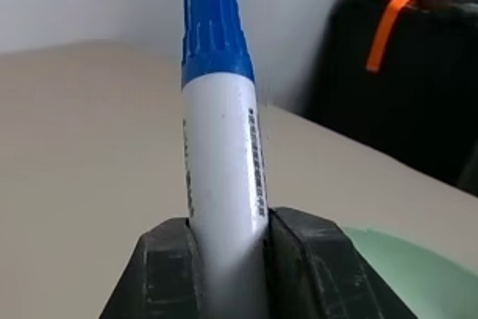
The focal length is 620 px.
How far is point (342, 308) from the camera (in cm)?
6.6
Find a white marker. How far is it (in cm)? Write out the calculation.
Pixel: (227, 202)
Opposite edges: (195, 233), (266, 229)
Apparent size = sqrt((266 - 195)**2 + (233 - 229)**2) = 71 px
True size ~ 1.1 cm
Depth = focal length * true size / apparent size = 620 * 1.1 / 71 = 9.6 cm
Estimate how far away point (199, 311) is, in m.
0.067
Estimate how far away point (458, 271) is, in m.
0.381
